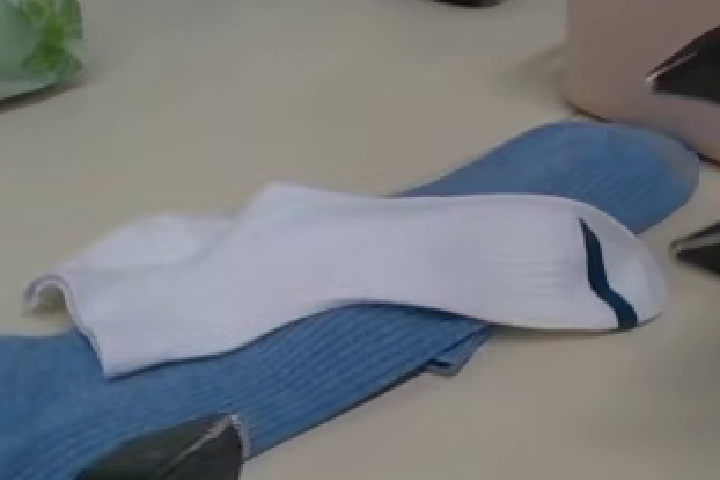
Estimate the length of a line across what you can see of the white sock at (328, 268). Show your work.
Actual size ≈ 21.0 cm
Edge pixels: (28, 295), (637, 241)
Size in the image = √((637 - 28)² + (295 - 241)²) = 611 px
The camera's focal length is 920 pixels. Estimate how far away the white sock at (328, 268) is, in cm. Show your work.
Depth = focal length · actual size / size in the image = 920 · 21.0 / 611 = 31.6 cm
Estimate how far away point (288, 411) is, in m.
0.26
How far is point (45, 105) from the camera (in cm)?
42.8
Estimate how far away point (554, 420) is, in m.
0.27
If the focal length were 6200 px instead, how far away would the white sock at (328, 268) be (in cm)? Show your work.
Depth = focal length · actual size / size in the image = 6200 · 21.0 / 611 = 213.1 cm
